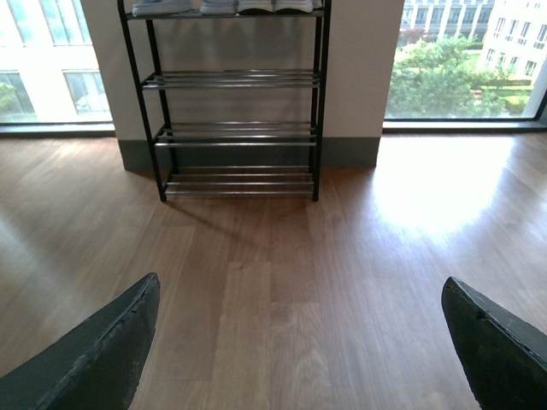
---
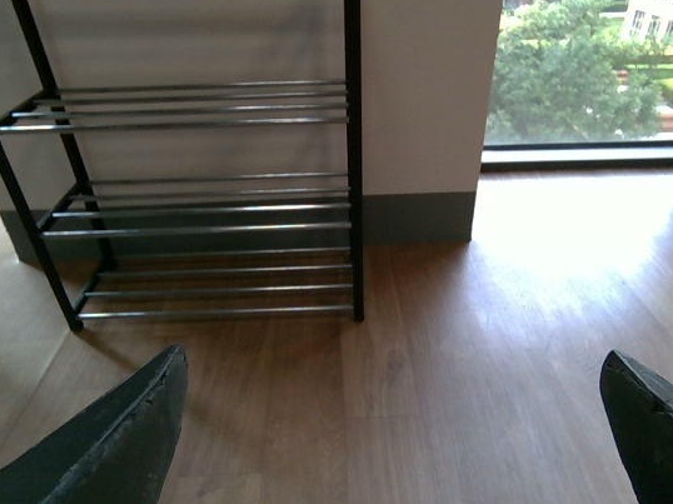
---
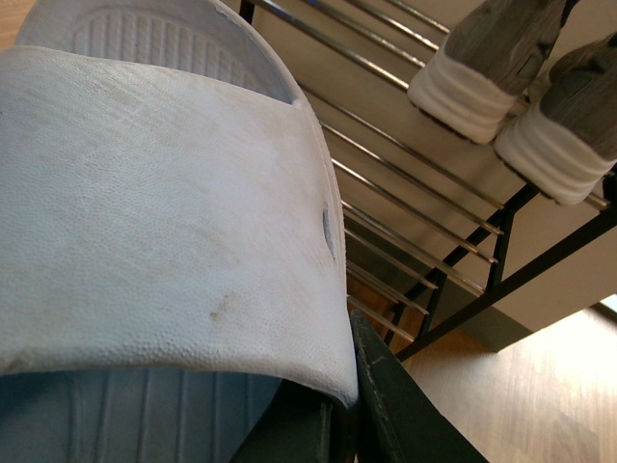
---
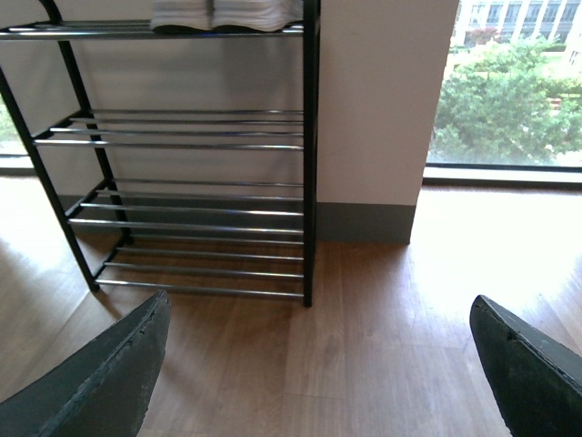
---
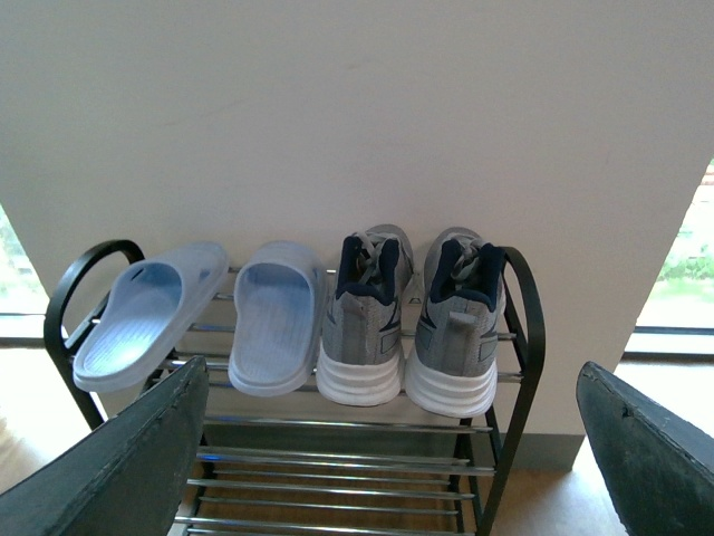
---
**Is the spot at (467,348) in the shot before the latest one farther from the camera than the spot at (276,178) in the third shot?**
yes

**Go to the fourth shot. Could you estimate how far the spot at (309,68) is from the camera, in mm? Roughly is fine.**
522 mm

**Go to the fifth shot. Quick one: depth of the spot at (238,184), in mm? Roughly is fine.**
556 mm

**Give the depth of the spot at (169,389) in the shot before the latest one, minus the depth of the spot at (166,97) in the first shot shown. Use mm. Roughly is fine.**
-480 mm

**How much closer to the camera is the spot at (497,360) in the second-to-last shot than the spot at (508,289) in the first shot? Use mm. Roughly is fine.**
674 mm

